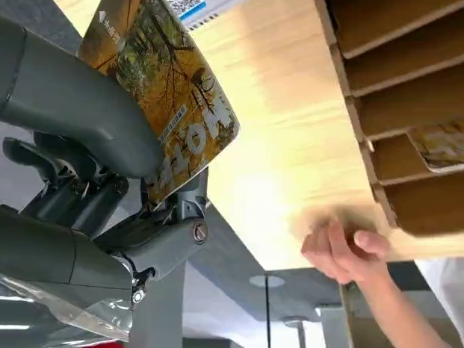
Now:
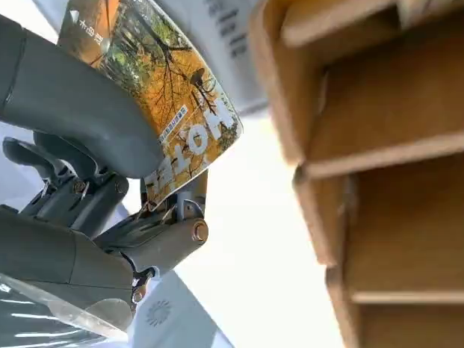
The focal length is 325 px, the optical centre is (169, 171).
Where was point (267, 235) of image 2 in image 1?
[255, 102]
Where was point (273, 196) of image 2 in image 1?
[261, 64]
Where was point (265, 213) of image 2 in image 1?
[254, 82]
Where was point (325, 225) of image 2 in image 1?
[330, 21]
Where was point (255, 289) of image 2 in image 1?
[243, 158]
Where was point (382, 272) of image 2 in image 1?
[359, 40]
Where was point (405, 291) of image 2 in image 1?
[372, 41]
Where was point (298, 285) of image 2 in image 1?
[276, 144]
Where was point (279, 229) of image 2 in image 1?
[264, 94]
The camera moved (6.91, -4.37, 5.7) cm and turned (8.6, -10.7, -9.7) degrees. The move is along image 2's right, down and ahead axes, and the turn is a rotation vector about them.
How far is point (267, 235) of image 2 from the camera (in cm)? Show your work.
Match in image 1: (255, 102)
Lens distortion: small
Without the rotation = (255, 102) rotated by (-8.6, 10.7, 9.7) degrees = (329, 170)
Shift in y = 170 − 235 = -65 px
Pixels from centre = 170 − 171 = -1 px
Depth = (focal length × move down − pixels from centre × move ahead) ÷ shift = (325 × (-4.37) − (-1) × 5.7) ÷ (-65) = (-1420.25 − (-5.7)) ÷ (-65) = -1414.55 ÷ (-65) = 21.8 cm
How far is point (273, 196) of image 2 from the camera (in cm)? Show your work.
Match in image 1: (261, 64)
Lens distortion: small
Without the rotation = (261, 64) rotated by (-8.6, 10.7, 9.7) degrees = (340, 132)
Shift in x = 340 − 273 = 67 px
Pixels from centre = 340 − 169 = 171 px
Depth = (focal length × move right − pixels from centre × move ahead) ÷ shift = (325 × 6.91 − 171 × 5.7) ÷ 67 = (2245.75 − 974.7) ÷ 67 = 1271.05 ÷ 67 = 19.0 cm
